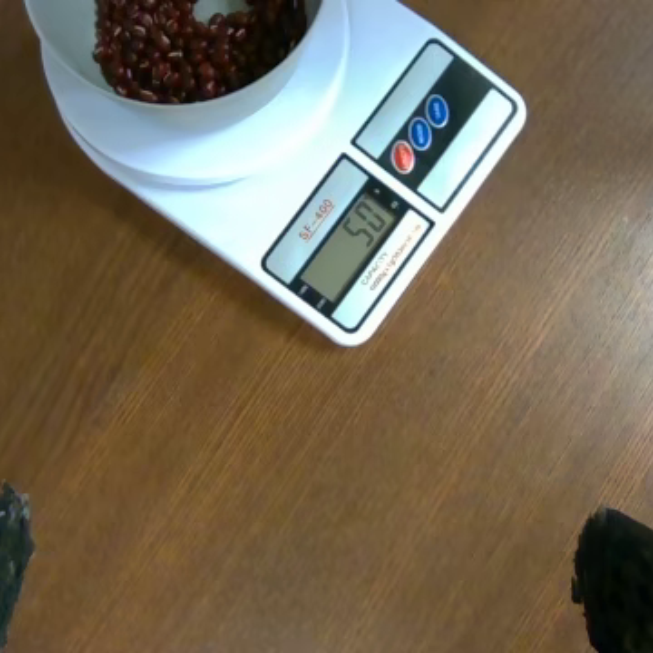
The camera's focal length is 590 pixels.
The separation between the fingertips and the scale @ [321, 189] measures 0.210 m.
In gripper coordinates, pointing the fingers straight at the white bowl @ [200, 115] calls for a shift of 0.045 m left and 0.045 m up.
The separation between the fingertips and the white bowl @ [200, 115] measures 0.191 m.
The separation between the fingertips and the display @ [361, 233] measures 0.204 m.
